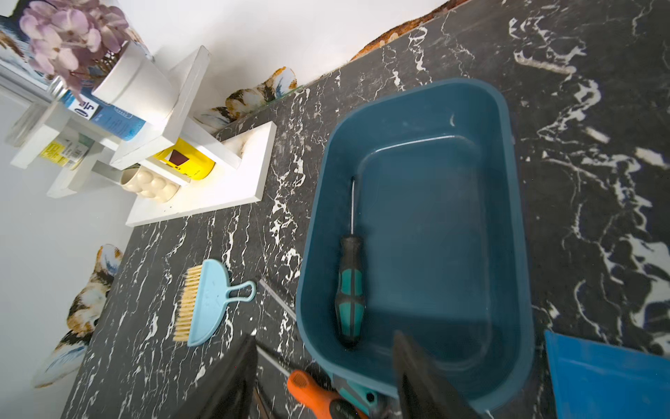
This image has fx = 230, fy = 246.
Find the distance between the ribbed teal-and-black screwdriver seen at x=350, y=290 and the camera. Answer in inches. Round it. 9 inches
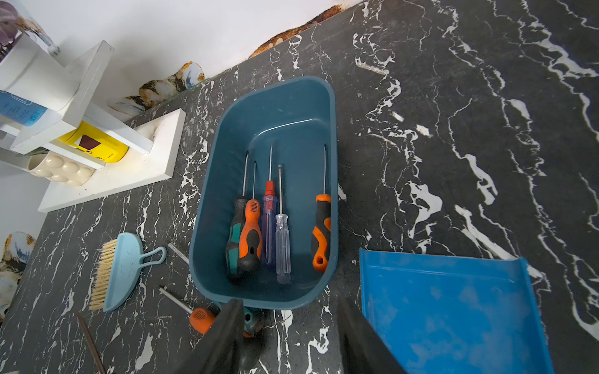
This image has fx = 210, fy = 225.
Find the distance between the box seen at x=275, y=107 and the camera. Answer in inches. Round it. 12 inches
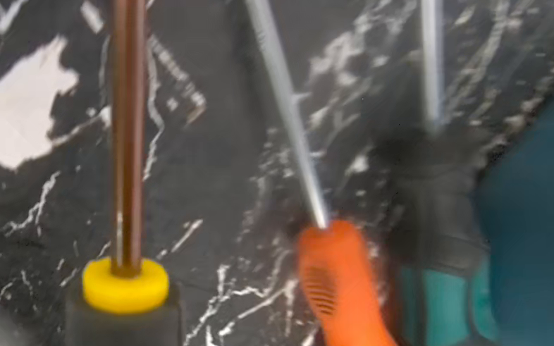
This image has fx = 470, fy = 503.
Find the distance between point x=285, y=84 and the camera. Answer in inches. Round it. 6 inches
